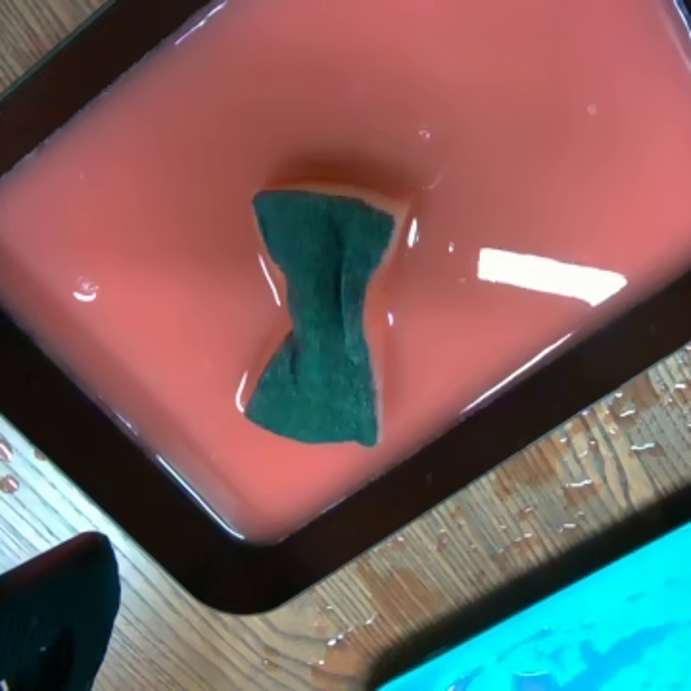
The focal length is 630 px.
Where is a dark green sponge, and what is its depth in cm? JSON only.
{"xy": [327, 231], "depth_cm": 20.2}
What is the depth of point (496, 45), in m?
0.209
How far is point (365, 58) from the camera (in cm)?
20.8
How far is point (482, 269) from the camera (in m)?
0.233
